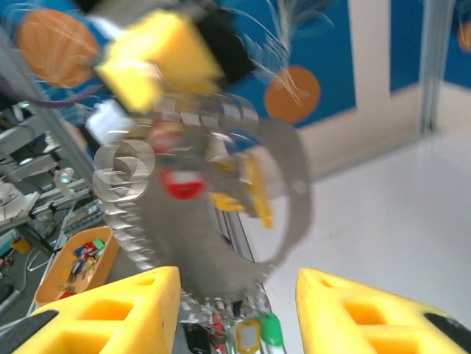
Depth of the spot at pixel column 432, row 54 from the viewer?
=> About 31.9 in
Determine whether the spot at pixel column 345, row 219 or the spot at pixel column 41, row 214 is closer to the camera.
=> The spot at pixel column 345, row 219
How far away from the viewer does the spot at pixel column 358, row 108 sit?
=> About 34.5 in
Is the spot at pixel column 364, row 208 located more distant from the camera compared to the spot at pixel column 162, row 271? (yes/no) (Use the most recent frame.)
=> Yes
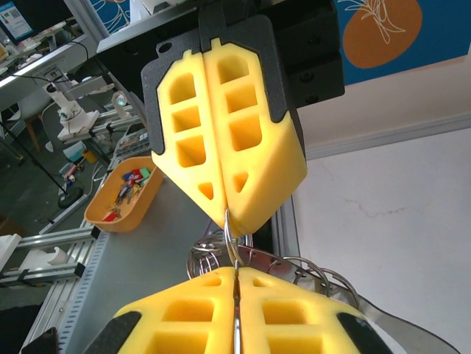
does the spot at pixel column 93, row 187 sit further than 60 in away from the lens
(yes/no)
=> Yes
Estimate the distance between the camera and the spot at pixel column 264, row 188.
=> About 3.6 in
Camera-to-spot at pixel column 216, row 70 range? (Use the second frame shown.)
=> About 3.9 in
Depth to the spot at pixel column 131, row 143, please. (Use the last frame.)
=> About 40.8 in
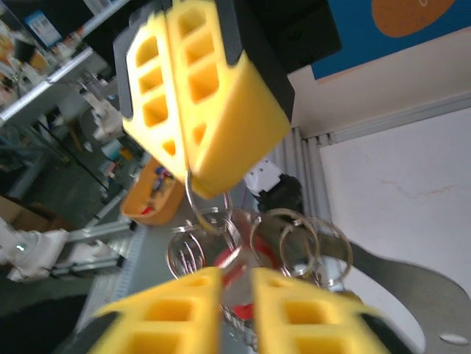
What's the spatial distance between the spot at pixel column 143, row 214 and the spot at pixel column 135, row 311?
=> About 32.9 in
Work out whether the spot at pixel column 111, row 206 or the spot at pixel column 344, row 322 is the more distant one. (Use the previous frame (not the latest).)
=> The spot at pixel column 111, row 206
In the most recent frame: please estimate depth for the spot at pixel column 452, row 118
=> About 24.7 in
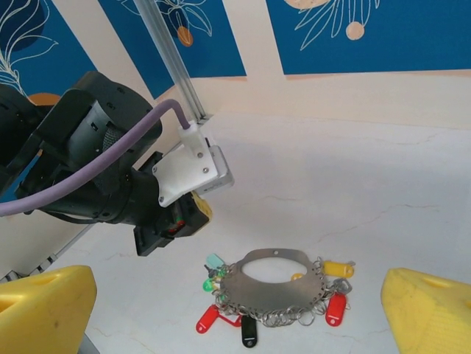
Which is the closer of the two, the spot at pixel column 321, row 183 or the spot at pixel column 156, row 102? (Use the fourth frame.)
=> The spot at pixel column 321, row 183
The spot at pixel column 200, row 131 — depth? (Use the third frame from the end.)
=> About 3.8 in
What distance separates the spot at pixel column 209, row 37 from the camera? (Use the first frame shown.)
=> About 7.7 in
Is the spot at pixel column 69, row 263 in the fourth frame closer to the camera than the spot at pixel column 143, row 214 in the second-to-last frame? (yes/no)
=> Yes
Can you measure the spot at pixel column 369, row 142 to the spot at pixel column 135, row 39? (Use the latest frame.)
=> About 28.0 in
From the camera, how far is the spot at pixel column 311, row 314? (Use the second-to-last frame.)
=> About 2.9 in
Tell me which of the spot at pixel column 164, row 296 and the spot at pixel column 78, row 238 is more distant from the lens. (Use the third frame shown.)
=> The spot at pixel column 78, row 238
